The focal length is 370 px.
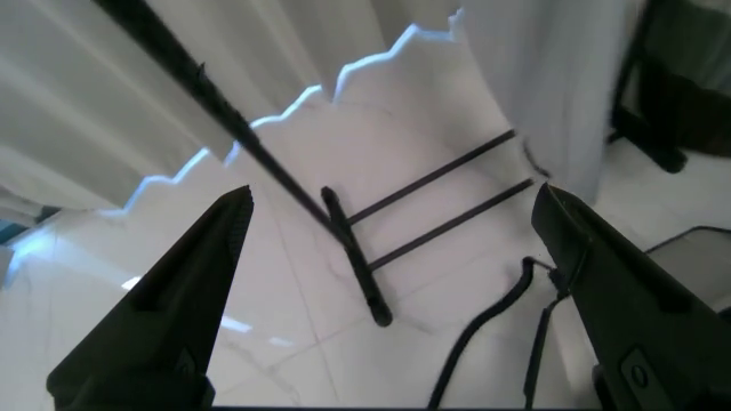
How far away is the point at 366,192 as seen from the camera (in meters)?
1.013

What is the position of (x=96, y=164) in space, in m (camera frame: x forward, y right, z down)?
(1.151, -0.831, -0.131)

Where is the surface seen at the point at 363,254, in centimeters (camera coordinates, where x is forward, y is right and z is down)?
(92.7, 0.2, 11.7)

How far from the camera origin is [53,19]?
0.830 meters

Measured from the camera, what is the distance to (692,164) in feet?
2.591

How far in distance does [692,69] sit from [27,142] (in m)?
1.546

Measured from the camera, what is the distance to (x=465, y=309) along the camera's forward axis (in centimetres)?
79.7

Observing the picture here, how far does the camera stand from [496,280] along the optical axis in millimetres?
805

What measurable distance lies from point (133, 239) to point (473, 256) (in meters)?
1.060

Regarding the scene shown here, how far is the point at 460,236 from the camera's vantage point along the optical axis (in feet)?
2.860

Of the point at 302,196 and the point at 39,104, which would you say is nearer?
the point at 302,196

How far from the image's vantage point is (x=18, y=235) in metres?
1.366

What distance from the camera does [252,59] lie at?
42.83 inches

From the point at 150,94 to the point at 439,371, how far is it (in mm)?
1007

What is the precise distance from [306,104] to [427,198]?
0.560m

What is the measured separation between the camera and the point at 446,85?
43.26 inches

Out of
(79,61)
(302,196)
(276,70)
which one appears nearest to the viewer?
(302,196)

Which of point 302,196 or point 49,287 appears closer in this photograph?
point 302,196

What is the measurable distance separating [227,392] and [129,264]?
0.564 meters

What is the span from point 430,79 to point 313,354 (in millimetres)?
838

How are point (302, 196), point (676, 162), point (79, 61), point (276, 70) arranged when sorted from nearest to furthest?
point (302, 196)
point (676, 162)
point (79, 61)
point (276, 70)

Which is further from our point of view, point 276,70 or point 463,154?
point 276,70

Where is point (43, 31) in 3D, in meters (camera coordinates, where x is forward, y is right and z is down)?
(0.845, -0.730, -0.403)
